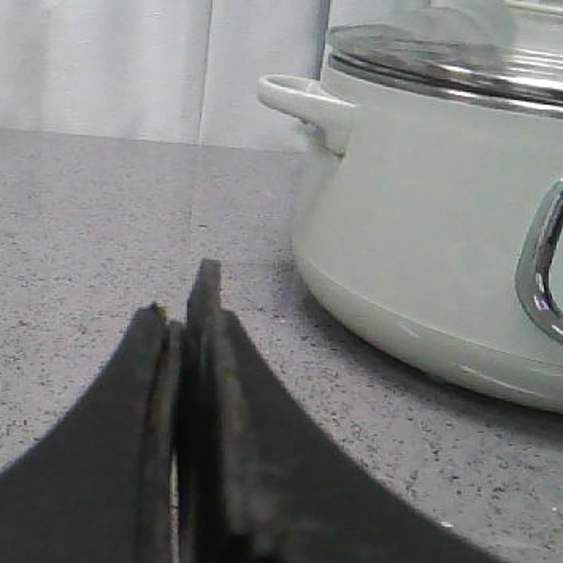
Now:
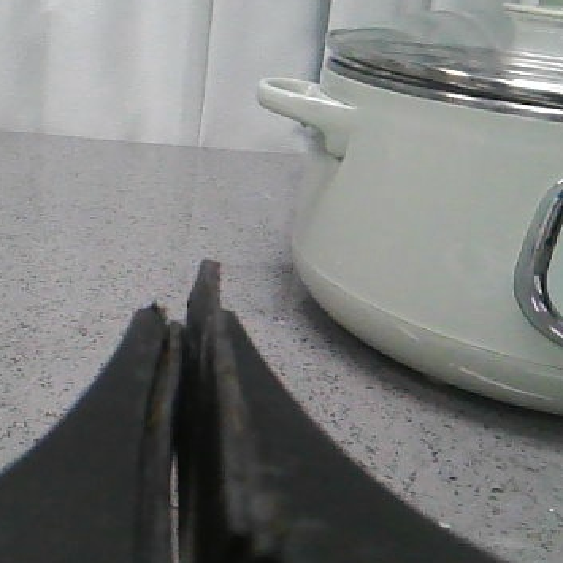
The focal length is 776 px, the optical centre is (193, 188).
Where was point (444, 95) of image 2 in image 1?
[446, 92]
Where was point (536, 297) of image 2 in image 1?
[538, 295]
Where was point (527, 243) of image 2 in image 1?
[529, 241]
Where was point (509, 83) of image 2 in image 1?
[511, 80]
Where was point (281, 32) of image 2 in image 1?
[281, 30]
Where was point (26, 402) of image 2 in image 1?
[25, 400]
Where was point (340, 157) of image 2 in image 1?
[340, 155]
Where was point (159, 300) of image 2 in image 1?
[159, 299]
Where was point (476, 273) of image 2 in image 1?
[478, 271]
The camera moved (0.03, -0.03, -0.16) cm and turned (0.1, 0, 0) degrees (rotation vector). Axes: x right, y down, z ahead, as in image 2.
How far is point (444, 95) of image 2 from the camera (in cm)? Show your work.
Same point in image 1: (446, 92)
Lens distortion: small
With the camera's turn undone = (446, 92) rotated by (-0.1, 0, 0) degrees = (446, 93)
Parallax in x = 446 - 444 = 2 px, too small to triangulate
Depth by eye ≈ 31.5 cm
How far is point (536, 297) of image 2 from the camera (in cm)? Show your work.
Same point in image 1: (538, 295)
Lens distortion: small
With the camera's turn undone = (538, 295) rotated by (-0.1, 0, 0) degrees = (538, 296)
Parallax in x = 538 - 536 = 2 px, too small to triangulate
Depth by eye ≈ 29.9 cm
